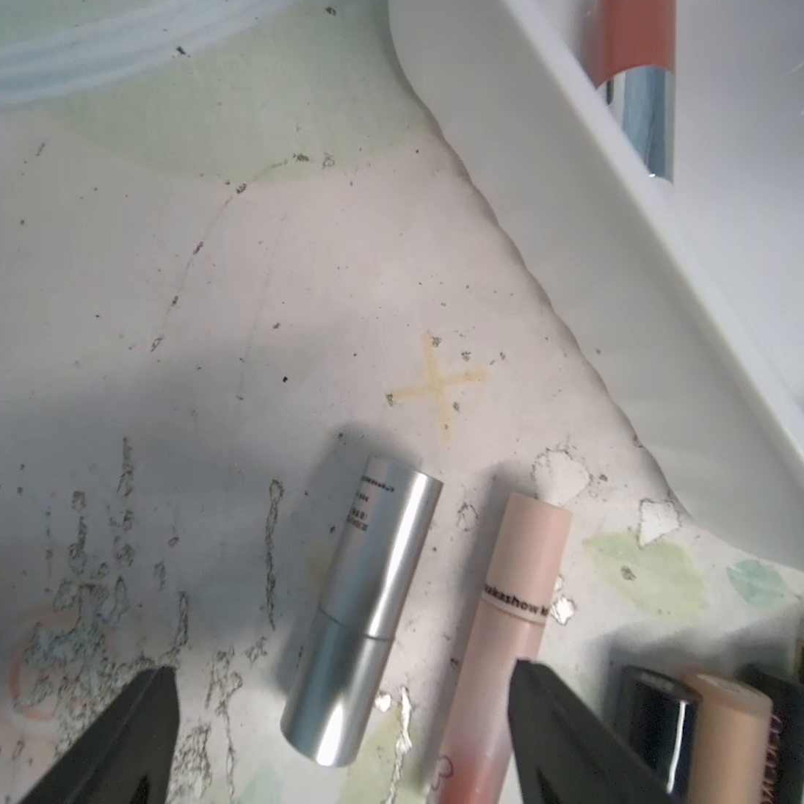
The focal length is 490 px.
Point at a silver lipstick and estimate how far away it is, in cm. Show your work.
Location: (393, 505)
Opposite edges: (320, 601), (396, 625)
Apparent size = √((396 - 320)² + (625 - 601)²) = 80 px
Actual size ≈ 2.2 cm
Depth = focal length · actual size / apparent size = 490 · 2.2 / 80 = 13.5 cm
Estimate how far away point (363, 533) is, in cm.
13.6
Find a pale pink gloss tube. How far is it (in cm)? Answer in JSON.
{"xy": [512, 612], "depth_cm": 14.0}
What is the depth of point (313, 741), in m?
0.135
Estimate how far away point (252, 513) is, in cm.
15.1
